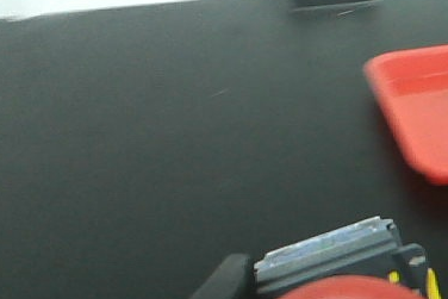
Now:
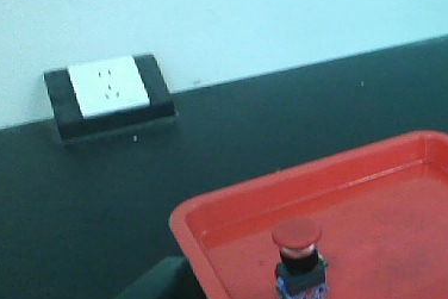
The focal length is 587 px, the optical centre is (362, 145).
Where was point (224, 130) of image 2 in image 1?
[416, 14]
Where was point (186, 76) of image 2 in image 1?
out of view
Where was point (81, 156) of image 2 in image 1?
[305, 20]
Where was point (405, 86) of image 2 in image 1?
out of view
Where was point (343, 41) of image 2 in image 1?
out of view
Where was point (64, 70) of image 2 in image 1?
out of view
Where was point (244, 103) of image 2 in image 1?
out of view
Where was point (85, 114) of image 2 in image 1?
out of view
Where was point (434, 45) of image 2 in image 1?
out of view
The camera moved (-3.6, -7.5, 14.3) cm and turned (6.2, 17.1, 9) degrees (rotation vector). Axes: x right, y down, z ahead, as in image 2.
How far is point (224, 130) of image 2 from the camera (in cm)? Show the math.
In image 1: (416, 14)
Lens distortion: small
Corrected for the turn = (416, 14) rotated by (-6.2, -17.1, -9) degrees = (224, 85)
Parallax in y = 85 − 130 = -45 px
Pixels from centre = 85 − 145 = -60 px
Depth = (focal length × move down − pixels from centre × move ahead) ÷ parallax = (587 × (-7.5) − (-60) × 14.3) ÷ (-45) = (-4402.5 − (-858)) ÷ (-45) = -3544.5 ÷ (-45) = 78.8 cm
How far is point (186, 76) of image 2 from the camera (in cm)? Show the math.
In image 1: out of view, so can't triangulate
Depth ≈ 91.6 cm
